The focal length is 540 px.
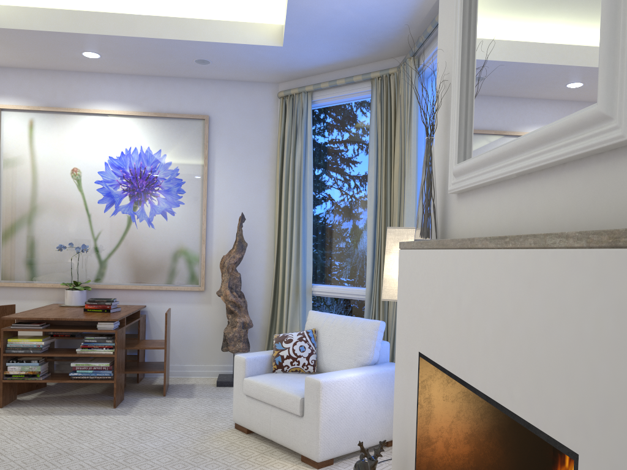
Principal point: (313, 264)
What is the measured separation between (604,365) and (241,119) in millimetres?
4134

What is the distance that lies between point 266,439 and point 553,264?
2.50m

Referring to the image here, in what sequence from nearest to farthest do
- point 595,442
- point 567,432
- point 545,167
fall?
1. point 595,442
2. point 567,432
3. point 545,167

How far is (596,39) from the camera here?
0.99 metres

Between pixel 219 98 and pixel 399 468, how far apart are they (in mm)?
3539

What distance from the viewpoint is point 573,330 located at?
2.88 feet

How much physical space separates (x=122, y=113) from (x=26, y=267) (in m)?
1.48

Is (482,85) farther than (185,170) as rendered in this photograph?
No

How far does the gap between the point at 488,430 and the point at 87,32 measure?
349 centimetres

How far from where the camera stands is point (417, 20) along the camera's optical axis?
3269mm

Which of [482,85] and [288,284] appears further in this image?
[288,284]

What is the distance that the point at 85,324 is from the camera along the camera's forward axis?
3.80m

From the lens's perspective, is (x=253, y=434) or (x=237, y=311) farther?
(x=237, y=311)

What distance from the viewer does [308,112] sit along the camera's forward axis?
4327mm

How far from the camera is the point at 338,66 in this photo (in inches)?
162

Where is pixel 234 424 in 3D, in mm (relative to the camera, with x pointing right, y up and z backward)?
(-489, -997, -3371)

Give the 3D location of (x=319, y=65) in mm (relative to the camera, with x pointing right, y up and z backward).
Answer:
(49, 1506, -4116)

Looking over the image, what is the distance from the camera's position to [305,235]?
14.3 ft

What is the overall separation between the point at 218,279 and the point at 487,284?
11.7ft

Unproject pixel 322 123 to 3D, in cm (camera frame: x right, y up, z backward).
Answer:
(8, 114, -439)

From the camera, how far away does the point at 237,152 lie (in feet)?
15.0

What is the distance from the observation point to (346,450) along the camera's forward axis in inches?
111

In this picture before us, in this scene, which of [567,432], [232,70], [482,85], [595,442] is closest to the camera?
[595,442]
